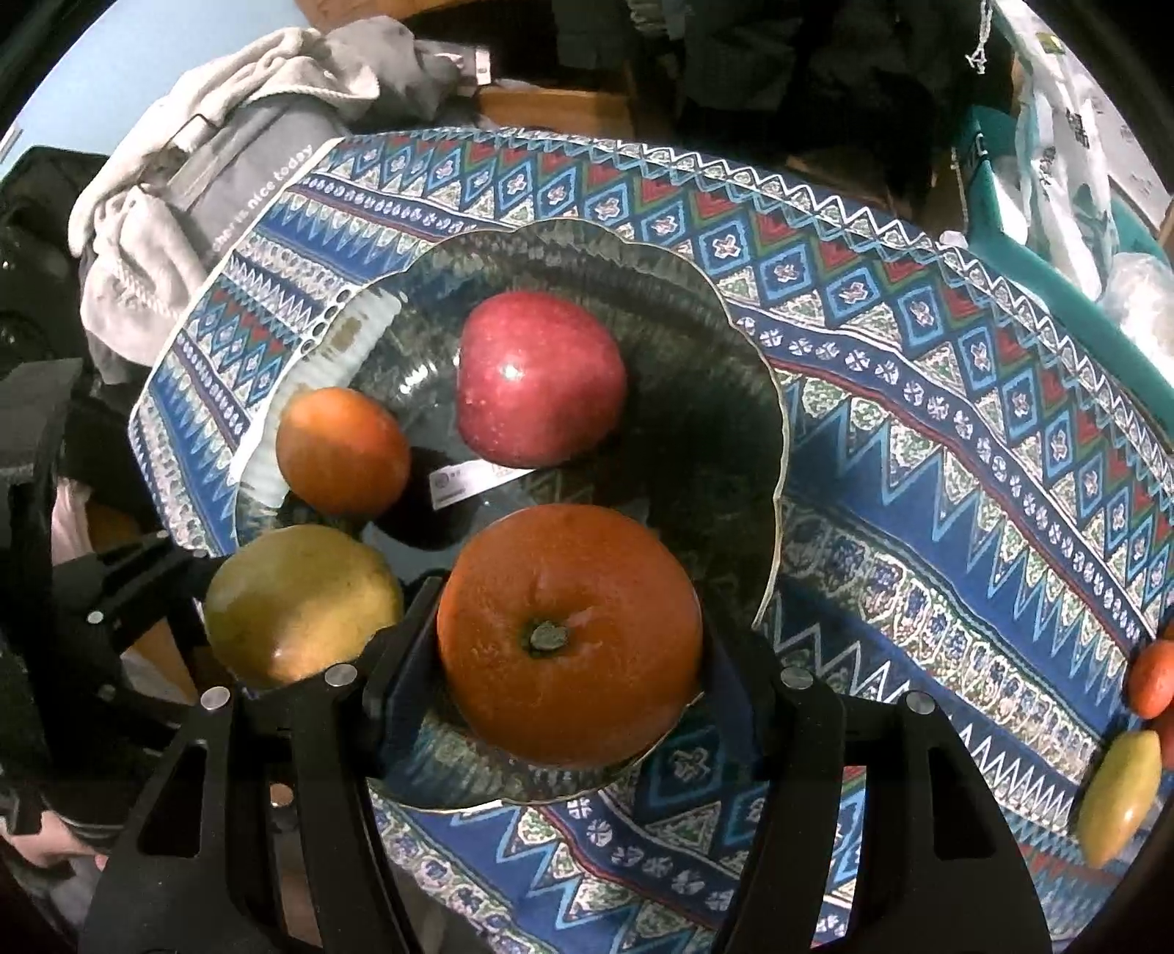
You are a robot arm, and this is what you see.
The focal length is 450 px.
The red apple at pixel column 540, row 376 sits 5.8 in from the camera.
The real-world width of the red apple at pixel column 540, row 376 is close to 2.4 in.
The z-distance from the camera to the large orange at pixel column 569, row 621 is 3.1 in.
From the viewpoint of this photo, the yellow fruit at pixel column 295, row 604 is 4.8 in away.
